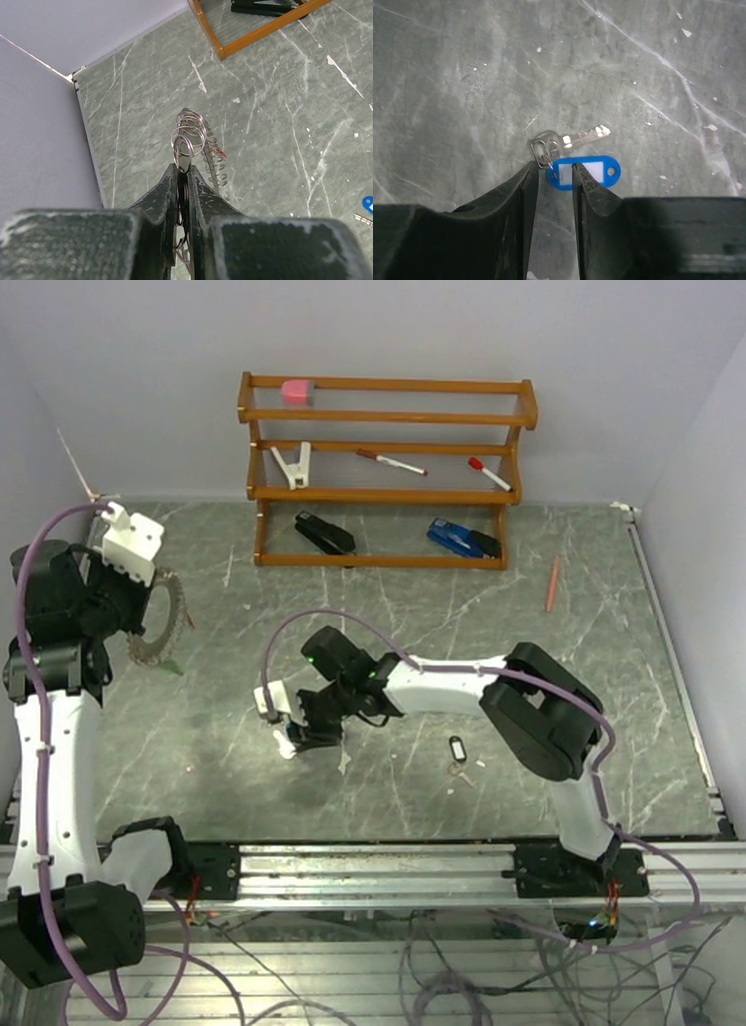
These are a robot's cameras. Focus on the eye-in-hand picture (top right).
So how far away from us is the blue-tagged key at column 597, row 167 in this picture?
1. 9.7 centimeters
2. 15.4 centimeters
2. 15.4 centimeters
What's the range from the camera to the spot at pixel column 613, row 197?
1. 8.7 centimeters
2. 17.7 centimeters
1. 8.7 centimeters
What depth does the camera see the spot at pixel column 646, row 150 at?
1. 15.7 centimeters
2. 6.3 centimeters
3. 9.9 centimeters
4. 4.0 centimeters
1. 15.7 centimeters
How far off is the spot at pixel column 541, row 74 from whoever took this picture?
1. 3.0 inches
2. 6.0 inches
2. 6.0 inches
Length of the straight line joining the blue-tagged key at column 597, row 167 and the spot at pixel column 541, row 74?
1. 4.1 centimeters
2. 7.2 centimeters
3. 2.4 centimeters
2. 7.2 centimeters
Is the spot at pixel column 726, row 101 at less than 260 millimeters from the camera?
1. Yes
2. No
1. Yes
